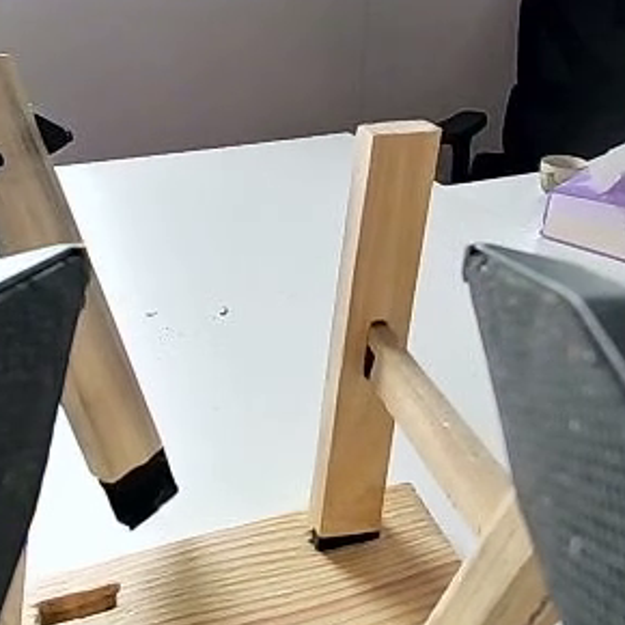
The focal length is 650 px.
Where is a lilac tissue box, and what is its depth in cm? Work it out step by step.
Location: (617, 220)
Endpoints: (601, 250), (616, 180)
Apparent span = √((616 − 601)² + (250 − 180)²) = 72 px
Physical span ≈ 7.4 cm
Distance = focal length × physical span ÷ apparent span = 650 × 7.4 ÷ 72 = 66.8 cm
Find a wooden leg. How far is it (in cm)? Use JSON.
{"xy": [395, 154], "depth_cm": 27.0}
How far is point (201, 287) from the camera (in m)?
0.622
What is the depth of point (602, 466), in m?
0.069
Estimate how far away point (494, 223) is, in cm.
75.5
